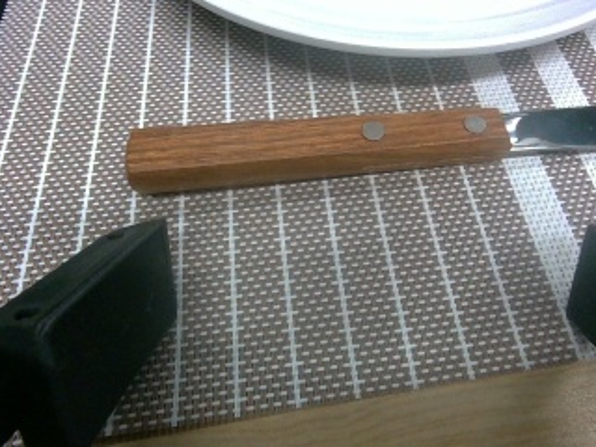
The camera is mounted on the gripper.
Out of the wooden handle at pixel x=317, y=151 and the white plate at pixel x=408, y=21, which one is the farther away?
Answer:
The white plate, by depth.
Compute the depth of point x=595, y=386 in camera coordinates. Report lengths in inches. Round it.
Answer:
Close to 3 in.
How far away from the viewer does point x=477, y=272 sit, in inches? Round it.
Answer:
It's 4 in away.
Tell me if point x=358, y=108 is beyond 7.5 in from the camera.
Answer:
No
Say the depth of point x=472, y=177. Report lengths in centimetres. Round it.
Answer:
It's 11 cm away.
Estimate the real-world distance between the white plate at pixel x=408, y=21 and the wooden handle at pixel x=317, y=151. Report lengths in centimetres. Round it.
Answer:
My estimate is 6 cm.
